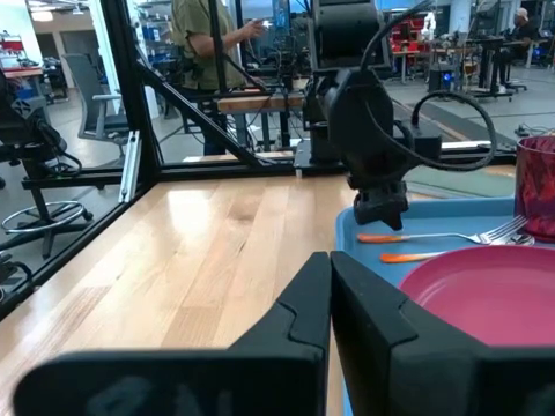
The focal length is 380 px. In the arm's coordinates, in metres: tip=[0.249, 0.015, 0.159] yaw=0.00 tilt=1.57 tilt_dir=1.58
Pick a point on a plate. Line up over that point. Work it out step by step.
Plate: pixel (539, 296)
Spot straight below the gripper: below the picture
Offset right in the picture ~ 0.203 m
Offset up in the picture ~ 0.200 m
Picture right, in the arm's axes = (cos(yaw), sin(yaw)) = (cos(0.00), sin(0.00)) = (1.000, 0.000)
Picture up, in the arm's axes = (-sin(yaw), cos(yaw)) = (0.000, 1.000)
Move = offset right * picture right + offset up * picture up = 0.203 * (1.000, 0.000) + 0.200 * (0.000, 1.000) = (0.203, 0.200) m
Goal = tip + move = (0.249, 0.015) + (0.203, 0.200) = (0.452, 0.215) m
Length of the move = sqrt(0.203**2 + 0.200**2) = 0.285 m
Lined up before the move (within 0.02 m)? 0.285 >= 0.02, so no
